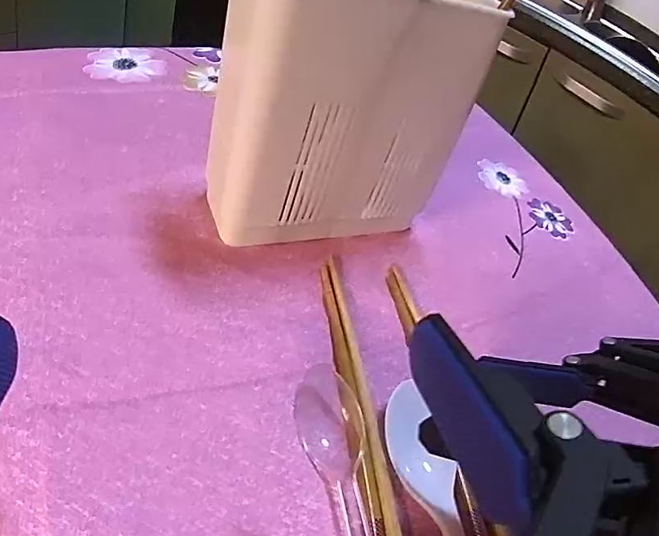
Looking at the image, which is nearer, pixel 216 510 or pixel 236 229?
pixel 216 510

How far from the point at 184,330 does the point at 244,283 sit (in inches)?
1.79

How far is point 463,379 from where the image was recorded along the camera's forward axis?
9.8cm

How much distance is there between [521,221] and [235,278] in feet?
0.807

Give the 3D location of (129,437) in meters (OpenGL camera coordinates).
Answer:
(-0.078, -0.073, -0.187)

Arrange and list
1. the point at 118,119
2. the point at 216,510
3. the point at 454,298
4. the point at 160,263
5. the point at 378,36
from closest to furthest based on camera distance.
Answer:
the point at 216,510 < the point at 378,36 < the point at 160,263 < the point at 454,298 < the point at 118,119

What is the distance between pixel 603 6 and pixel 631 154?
51.7cm

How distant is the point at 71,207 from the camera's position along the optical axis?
0.855 ft

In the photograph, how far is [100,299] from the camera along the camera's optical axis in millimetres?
227

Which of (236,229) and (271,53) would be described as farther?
(236,229)

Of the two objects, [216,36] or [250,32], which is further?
[216,36]

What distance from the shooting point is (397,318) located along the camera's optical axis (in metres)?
0.281

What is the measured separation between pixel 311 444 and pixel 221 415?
41mm

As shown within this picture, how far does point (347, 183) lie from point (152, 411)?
15.6 cm

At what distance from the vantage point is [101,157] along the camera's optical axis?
0.298 metres

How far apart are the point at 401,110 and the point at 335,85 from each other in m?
0.045

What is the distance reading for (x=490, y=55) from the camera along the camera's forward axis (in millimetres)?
241

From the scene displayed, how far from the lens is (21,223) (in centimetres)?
24.0

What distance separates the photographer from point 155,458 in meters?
0.186

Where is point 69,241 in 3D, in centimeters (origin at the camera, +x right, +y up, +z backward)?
(-13.8, 1.1, -24.4)

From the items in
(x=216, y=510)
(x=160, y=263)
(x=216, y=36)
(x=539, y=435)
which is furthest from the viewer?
(x=216, y=36)

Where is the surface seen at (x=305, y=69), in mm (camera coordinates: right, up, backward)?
(-9, 85, -205)

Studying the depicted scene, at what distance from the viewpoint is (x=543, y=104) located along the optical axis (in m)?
0.791
